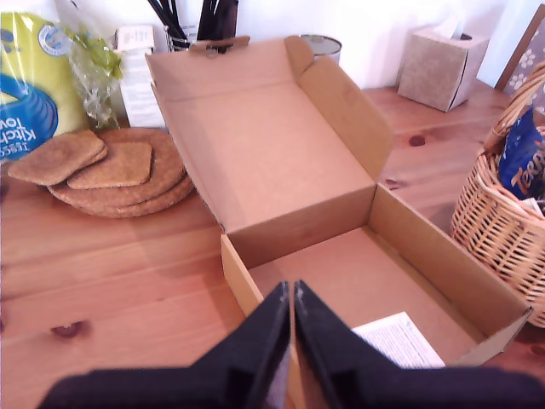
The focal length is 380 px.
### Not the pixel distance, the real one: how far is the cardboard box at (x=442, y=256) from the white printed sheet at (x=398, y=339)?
3.6 inches

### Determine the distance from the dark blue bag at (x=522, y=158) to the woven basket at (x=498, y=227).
2.9 inches

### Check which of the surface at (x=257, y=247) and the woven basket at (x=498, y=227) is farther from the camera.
the surface at (x=257, y=247)

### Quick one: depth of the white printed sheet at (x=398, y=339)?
14.2 inches

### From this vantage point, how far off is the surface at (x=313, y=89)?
20.0 inches

